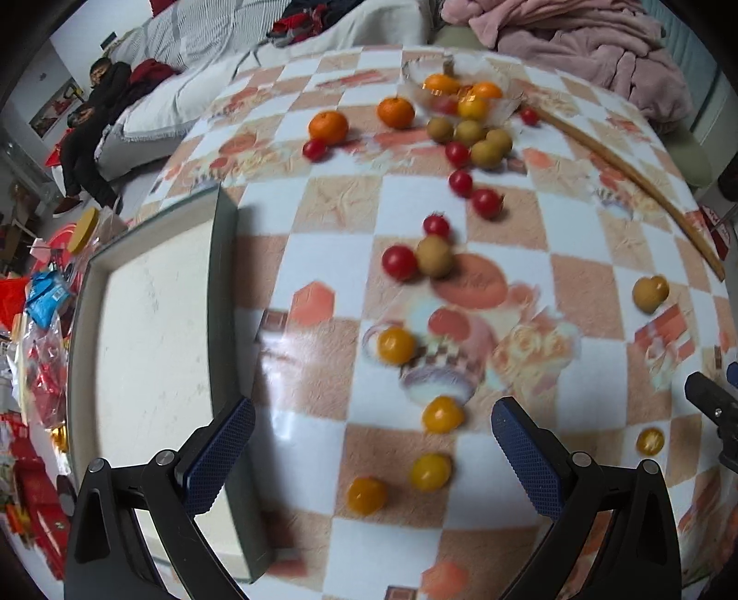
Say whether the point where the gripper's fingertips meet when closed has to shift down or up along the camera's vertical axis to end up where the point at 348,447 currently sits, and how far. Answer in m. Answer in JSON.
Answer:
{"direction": "down", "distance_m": 0.042}

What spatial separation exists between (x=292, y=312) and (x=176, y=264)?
13.3 centimetres

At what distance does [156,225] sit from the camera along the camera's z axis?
0.21m

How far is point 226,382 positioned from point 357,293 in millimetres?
102

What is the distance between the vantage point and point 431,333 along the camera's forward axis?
0.17m

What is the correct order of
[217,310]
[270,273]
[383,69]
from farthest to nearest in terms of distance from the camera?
[383,69] → [270,273] → [217,310]

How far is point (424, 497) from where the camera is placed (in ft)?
0.46

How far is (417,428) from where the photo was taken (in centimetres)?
15.3

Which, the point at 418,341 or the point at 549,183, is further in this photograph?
the point at 549,183

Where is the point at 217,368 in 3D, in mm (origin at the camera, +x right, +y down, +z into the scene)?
(-94, 32, 153)

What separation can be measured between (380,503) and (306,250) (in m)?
0.17

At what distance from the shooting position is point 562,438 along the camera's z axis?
13.7 centimetres

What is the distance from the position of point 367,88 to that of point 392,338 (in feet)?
1.06

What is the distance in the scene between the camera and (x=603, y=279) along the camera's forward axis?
6.53 inches

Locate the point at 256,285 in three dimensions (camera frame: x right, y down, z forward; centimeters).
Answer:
(-8.5, -2.2, 19.7)

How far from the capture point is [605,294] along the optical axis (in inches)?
6.38

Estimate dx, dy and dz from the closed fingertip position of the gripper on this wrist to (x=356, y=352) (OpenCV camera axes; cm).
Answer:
(-0.9, -1.2, 4.2)

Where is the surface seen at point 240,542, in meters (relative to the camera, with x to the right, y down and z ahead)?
(-0.073, 0.125, 0.107)

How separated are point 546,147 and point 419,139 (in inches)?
5.38

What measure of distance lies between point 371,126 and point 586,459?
0.31 metres

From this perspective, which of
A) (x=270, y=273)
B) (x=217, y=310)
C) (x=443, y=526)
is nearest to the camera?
(x=443, y=526)

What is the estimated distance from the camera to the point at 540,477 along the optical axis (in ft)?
0.21

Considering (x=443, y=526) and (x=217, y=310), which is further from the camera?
(x=217, y=310)

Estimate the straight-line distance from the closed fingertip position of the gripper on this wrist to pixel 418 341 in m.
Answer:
0.05

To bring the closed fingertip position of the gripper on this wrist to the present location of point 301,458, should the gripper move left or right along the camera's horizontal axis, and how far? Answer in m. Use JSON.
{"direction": "left", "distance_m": 0.043}

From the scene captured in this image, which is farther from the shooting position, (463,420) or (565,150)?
(565,150)

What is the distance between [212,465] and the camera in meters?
0.07
